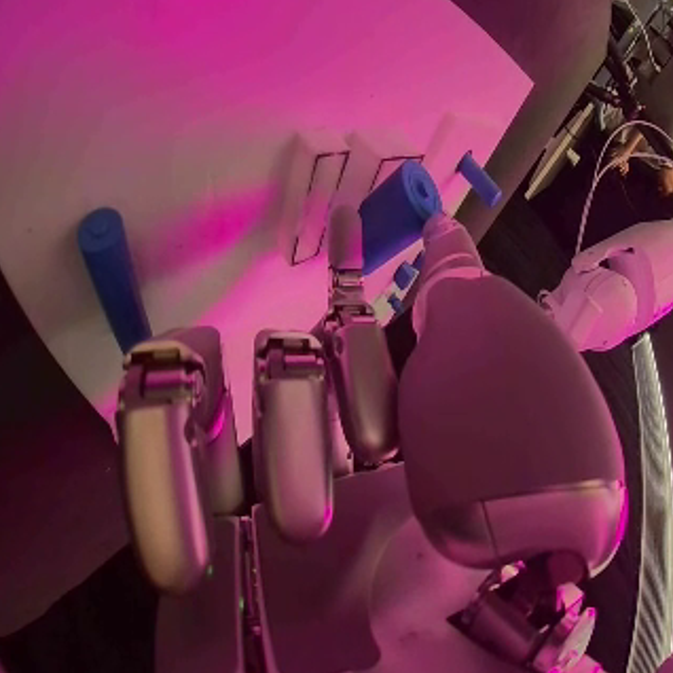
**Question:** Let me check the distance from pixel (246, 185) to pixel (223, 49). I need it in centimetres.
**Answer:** Around 4.5 cm, point to point.

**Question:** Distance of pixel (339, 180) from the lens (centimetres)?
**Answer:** Maybe 12.0 cm.

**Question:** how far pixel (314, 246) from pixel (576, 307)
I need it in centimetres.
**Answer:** Roughly 30.2 cm in a straight line.

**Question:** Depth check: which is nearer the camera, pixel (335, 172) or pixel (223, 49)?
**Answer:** Pixel (223, 49).

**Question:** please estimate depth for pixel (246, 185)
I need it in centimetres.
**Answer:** 10.5 cm from the camera.

